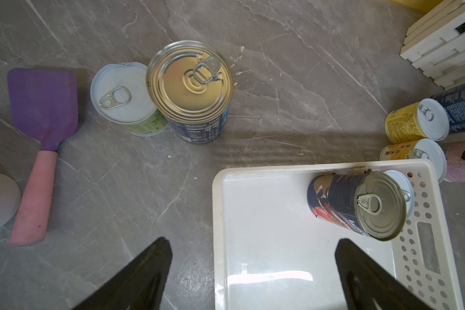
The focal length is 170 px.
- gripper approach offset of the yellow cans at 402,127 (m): 0.255
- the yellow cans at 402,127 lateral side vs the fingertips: right
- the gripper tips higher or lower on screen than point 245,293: higher
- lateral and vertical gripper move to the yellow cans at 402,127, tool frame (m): right 0.294 and down 0.029
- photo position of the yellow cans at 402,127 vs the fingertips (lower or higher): higher
